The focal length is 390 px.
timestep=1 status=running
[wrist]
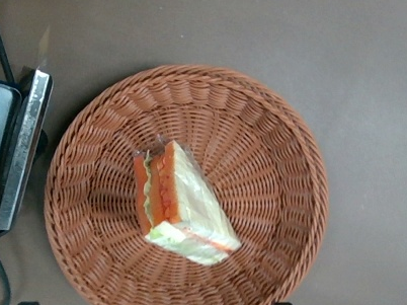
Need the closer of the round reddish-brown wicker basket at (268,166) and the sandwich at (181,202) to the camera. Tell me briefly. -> the sandwich
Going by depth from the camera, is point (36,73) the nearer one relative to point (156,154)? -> Yes.
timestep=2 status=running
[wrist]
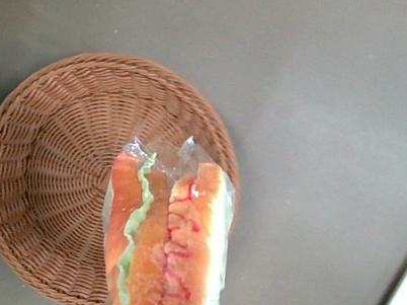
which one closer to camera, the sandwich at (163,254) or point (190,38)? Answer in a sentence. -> That would be the sandwich at (163,254).
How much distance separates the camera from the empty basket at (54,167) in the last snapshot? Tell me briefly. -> Maybe 46.4 centimeters.
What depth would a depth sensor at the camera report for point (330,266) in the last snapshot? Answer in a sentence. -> It's roughly 49.7 centimeters from the lens.
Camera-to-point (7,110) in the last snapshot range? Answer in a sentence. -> That's 41.9 centimeters.
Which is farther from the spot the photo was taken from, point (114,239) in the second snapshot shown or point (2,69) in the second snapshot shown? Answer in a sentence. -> It would be point (2,69) in the second snapshot shown.
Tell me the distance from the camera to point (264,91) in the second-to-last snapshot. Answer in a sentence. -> The camera is 39.0 centimeters from point (264,91) in the second-to-last snapshot.
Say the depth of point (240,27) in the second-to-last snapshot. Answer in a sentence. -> The camera is 43.5 centimeters from point (240,27) in the second-to-last snapshot.
